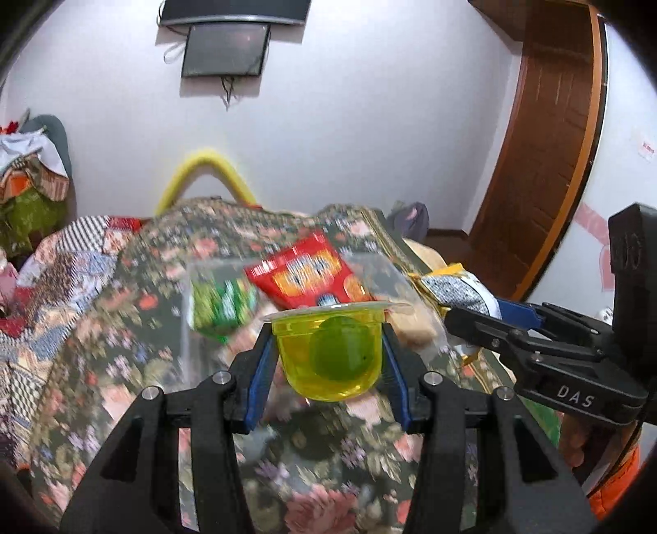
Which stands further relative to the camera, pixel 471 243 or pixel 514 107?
pixel 471 243

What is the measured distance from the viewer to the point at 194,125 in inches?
39.28

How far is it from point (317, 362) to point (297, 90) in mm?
1360

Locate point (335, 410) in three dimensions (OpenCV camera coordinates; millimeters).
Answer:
(6, 145, 222)

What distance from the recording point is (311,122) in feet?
3.945

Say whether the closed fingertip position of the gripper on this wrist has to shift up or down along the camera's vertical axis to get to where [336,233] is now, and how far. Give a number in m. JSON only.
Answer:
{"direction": "up", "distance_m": 0.106}

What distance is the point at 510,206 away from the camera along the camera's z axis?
1594 millimetres

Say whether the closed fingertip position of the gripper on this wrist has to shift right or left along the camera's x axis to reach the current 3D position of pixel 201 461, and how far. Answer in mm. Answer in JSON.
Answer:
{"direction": "left", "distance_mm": 31}

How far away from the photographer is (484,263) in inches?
74.42

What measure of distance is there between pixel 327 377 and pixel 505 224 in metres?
2.149

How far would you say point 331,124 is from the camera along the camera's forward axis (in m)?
1.241

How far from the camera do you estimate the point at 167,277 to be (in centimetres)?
31.7

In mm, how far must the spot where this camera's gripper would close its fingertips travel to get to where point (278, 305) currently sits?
104

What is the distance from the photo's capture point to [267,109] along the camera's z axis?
1.084 metres

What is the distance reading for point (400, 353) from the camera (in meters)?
0.091

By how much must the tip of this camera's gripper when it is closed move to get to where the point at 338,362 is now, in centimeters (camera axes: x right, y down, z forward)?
(0.4, 0.4, -3.5)

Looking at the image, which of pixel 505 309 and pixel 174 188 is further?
pixel 174 188

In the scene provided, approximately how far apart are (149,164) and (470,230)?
247.2cm

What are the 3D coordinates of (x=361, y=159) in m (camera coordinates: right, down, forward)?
(0.195, -0.647, 1.433)

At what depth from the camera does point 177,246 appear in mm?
390

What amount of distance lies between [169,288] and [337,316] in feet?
0.983

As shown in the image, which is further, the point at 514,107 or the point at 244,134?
the point at 514,107

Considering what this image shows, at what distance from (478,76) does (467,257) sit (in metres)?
1.496

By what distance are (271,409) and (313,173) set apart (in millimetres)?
1365

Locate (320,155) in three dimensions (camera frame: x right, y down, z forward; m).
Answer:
(-0.051, -0.624, 1.342)

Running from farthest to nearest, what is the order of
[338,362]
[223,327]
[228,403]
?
[223,327]
[338,362]
[228,403]

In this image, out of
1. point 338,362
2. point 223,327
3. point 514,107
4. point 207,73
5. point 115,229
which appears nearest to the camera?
point 338,362
